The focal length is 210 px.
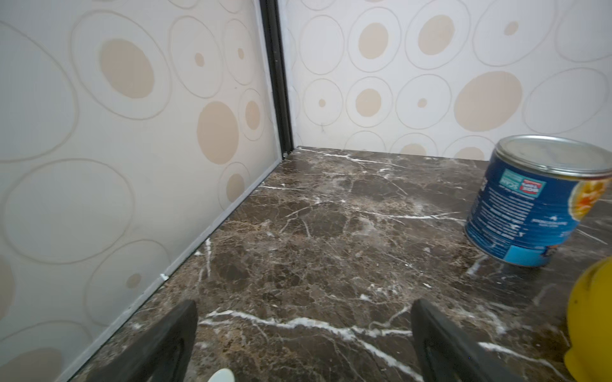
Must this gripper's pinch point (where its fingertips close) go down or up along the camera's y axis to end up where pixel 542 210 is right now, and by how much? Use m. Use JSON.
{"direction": "up", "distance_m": 0.033}

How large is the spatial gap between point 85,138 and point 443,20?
562 millimetres

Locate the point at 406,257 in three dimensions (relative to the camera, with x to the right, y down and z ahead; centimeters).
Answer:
(12.6, 7.6, 26.1)

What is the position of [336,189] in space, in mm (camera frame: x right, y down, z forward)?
(60, -1, 391)

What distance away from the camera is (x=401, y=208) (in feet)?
1.10

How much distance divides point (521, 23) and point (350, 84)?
293 mm

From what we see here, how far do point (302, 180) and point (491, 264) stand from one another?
30.2cm

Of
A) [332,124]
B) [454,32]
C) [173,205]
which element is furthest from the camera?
[332,124]

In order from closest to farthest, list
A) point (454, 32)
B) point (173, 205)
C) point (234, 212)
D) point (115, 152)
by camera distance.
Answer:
1. point (115, 152)
2. point (173, 205)
3. point (234, 212)
4. point (454, 32)

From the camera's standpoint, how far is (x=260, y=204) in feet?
1.23

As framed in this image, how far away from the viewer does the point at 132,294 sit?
28.4 cm

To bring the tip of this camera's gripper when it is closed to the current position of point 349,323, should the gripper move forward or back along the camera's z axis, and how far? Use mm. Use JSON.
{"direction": "forward", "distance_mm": 110}

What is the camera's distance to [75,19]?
207 millimetres

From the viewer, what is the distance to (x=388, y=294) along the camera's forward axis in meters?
0.23

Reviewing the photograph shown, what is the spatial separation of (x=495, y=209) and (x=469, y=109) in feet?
0.98

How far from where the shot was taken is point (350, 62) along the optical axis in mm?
475

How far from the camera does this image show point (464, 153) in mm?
474

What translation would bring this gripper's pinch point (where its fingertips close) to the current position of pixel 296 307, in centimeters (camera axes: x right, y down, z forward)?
(-0.7, 6.3, 12.8)

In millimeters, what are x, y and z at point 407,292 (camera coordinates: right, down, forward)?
(109, 100, 225)

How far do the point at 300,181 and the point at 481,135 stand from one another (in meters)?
0.39

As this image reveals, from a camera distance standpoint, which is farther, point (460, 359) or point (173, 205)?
point (173, 205)

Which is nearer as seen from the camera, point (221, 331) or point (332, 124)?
point (221, 331)

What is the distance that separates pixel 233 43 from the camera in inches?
15.90

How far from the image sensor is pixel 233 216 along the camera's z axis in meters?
0.35

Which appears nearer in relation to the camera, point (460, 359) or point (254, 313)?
point (460, 359)

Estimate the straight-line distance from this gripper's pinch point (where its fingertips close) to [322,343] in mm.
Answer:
127

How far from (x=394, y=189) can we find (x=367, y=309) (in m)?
0.22
